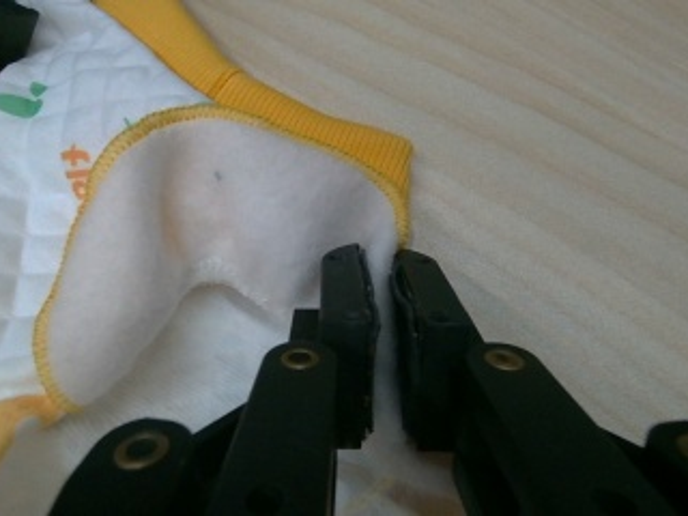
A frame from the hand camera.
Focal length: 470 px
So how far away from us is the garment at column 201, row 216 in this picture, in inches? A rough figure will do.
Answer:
4 inches
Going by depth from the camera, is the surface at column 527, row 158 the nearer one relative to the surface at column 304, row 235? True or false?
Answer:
False
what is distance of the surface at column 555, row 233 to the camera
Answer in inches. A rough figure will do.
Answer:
5 inches
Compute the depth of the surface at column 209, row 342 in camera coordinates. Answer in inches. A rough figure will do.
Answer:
4 inches
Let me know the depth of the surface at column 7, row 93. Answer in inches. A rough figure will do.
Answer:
5 inches
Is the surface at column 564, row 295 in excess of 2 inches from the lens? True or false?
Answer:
True
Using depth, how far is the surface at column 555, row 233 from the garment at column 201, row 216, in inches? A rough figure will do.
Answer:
3 inches
